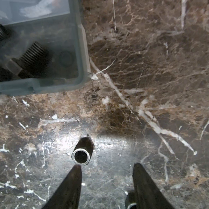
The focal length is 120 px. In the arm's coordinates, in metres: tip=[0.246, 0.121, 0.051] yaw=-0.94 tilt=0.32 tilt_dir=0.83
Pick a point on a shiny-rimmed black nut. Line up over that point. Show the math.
Shiny-rimmed black nut: pixel (80, 155)
Where the gripper would land: (110, 144)
Gap right in the picture ≈ -0.033 m
Gap up in the picture ≈ -0.009 m
Picture right, in the arm's axes = (cos(yaw), sin(yaw)) = (cos(-0.94), sin(-0.94)) = (0.590, -0.808)
Picture up, in the arm's axes = (-sin(yaw), cos(yaw)) = (0.808, 0.590)
Move = gap right × picture right + gap up × picture up = -0.033 × (0.590, -0.808) + (-0.009) × (0.808, 0.590) = (-0.027, 0.021) m
Target = tip + move = (0.246, 0.121) + (-0.027, 0.021) = (0.219, 0.142) m
Length of the move = √((-0.027)² + 0.021²) = 0.034 m
Lined up before the move (within 0.02 m)? 0.034 ≥ 0.02, so no
